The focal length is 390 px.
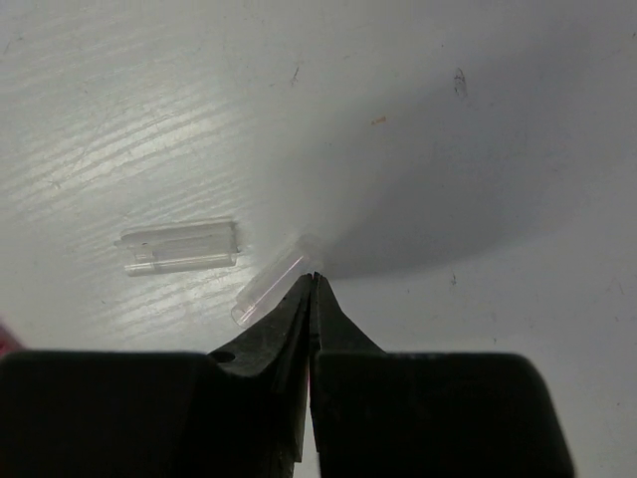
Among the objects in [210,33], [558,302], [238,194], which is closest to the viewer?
[210,33]

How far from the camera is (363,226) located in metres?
0.146

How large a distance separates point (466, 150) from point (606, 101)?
0.049m

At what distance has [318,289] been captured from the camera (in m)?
0.128

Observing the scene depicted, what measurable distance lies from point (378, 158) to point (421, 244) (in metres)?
0.038

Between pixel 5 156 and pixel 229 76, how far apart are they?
0.271 ft

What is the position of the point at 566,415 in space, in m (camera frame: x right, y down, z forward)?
(0.117, 0.087, 0.188)

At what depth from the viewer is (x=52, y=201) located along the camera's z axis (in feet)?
0.455

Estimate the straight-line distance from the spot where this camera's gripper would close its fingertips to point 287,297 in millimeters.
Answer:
30

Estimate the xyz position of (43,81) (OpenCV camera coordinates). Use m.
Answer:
(-0.090, -0.050, 0.124)

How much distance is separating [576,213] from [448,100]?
0.068 m

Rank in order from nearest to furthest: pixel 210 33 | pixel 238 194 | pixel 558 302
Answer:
pixel 210 33 < pixel 238 194 < pixel 558 302

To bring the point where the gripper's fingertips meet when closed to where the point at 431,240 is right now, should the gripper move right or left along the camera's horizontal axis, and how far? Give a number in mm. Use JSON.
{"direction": "right", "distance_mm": 45}

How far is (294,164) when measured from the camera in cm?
13.6

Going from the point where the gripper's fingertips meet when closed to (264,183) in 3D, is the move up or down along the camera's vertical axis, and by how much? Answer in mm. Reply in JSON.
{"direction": "up", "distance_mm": 37}

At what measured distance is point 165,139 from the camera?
0.132 m

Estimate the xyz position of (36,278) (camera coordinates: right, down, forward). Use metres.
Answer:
(-0.113, 0.016, 0.150)

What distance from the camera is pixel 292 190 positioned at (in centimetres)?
14.0

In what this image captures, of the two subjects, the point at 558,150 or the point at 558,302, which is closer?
the point at 558,150

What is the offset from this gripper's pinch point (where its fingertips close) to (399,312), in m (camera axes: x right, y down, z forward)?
(0.036, 0.013, 0.012)

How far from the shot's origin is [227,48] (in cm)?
12.2

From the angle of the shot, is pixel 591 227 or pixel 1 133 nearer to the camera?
pixel 1 133

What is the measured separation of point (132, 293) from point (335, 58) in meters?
0.116

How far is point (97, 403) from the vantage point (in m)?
0.032

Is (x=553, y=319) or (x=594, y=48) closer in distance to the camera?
(x=594, y=48)

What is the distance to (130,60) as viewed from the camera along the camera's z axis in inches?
4.80

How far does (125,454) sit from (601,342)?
20.0 centimetres
